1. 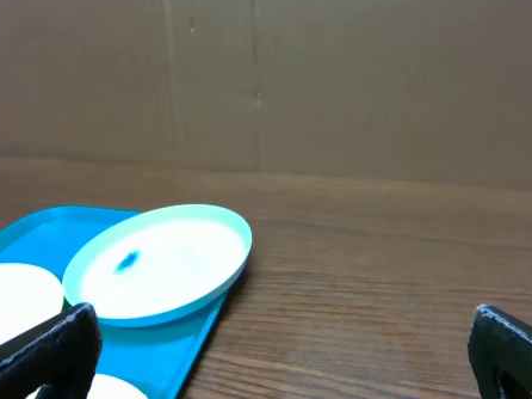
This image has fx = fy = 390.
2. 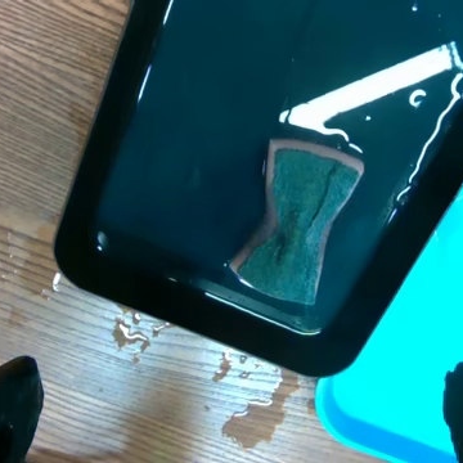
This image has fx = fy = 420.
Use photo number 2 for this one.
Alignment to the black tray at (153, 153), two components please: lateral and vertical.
About 0.054 m to the left and 0.005 m up.
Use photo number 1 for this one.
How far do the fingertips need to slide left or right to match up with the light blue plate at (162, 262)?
For the light blue plate at (162, 262): 0.130 m to the left.
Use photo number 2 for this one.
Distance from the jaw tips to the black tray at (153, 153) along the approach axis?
I'd say 0.173 m.
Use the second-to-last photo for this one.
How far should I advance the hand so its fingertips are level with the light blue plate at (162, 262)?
0.269 m forward.
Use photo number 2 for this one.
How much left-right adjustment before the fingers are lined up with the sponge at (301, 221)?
0.032 m to the right to line up with the sponge at (301, 221).
